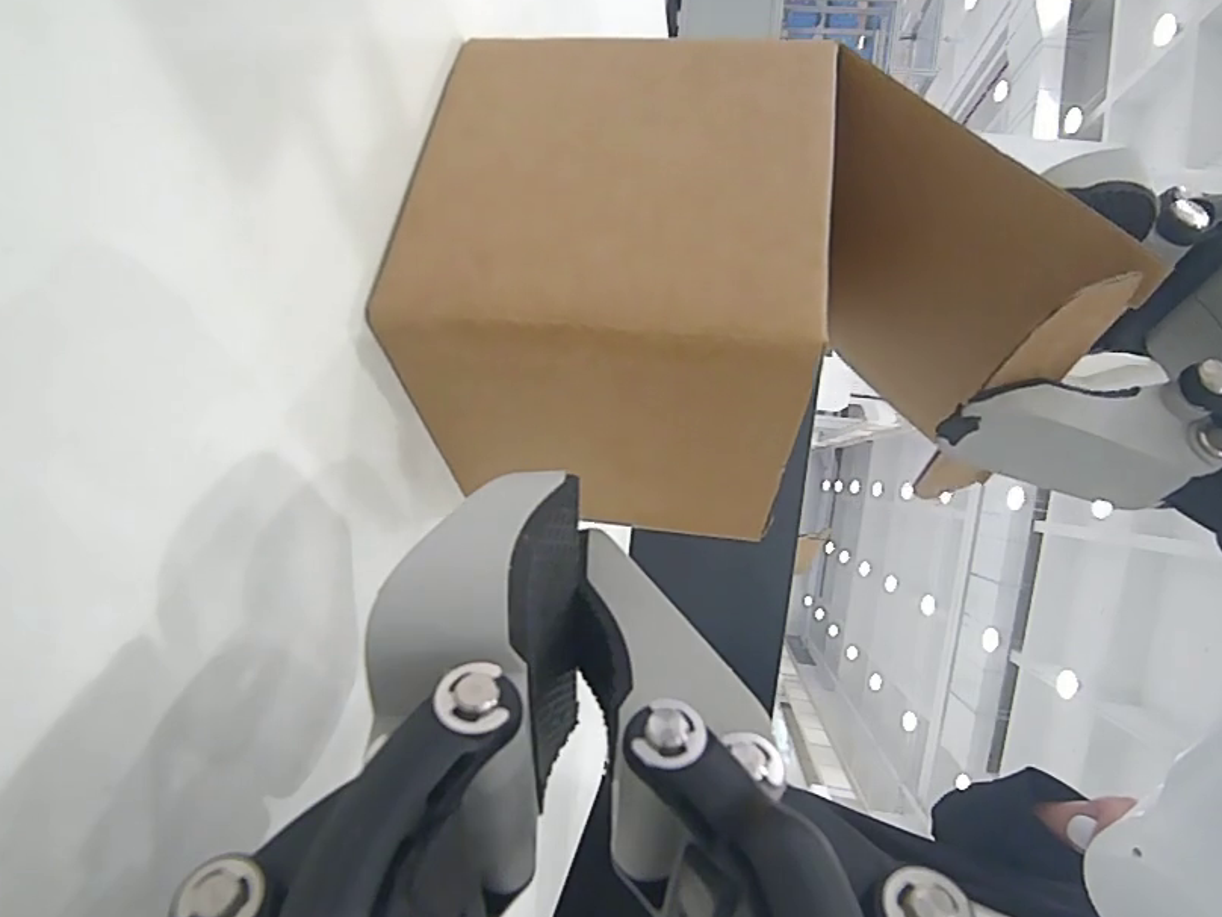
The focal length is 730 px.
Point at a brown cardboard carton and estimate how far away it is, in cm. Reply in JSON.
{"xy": [570, 303], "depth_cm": 12.7}
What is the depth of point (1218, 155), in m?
4.06
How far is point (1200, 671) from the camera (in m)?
3.93
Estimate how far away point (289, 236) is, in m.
0.11
